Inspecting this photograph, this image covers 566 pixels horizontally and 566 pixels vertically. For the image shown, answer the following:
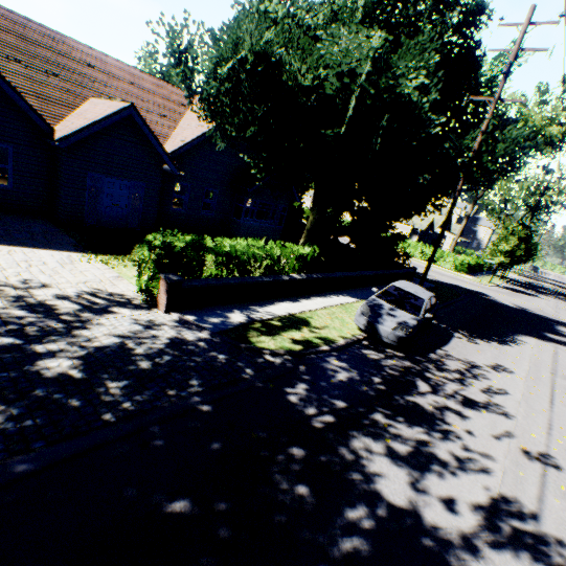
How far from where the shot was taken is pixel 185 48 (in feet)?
40.0

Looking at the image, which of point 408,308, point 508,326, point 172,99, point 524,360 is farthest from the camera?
point 172,99

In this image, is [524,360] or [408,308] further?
[524,360]

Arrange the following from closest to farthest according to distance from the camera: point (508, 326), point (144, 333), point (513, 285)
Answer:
point (144, 333) < point (508, 326) < point (513, 285)

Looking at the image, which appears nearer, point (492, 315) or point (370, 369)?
point (370, 369)

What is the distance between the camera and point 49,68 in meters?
15.5

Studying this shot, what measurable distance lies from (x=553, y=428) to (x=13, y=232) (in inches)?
680

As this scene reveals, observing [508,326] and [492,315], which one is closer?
[508,326]

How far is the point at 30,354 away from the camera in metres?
5.86

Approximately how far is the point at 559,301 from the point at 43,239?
1796 inches

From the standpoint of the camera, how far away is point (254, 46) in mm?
11008

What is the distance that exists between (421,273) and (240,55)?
893 inches

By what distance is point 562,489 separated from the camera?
5935 mm

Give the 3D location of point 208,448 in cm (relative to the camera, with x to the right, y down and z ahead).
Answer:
(-108, 244, 484)

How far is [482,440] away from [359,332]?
4702 mm

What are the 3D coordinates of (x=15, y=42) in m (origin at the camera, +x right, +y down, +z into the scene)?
(-11.27, -10.10, 14.93)

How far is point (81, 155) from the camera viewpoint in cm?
1406

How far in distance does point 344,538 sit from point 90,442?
354 cm

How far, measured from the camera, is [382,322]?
10.3m

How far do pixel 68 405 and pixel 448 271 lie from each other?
119ft

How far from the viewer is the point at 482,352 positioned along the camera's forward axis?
41.0ft

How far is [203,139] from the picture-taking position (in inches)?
752

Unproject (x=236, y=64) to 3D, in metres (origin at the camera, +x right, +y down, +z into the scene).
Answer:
(-1.55, -7.46, 11.90)
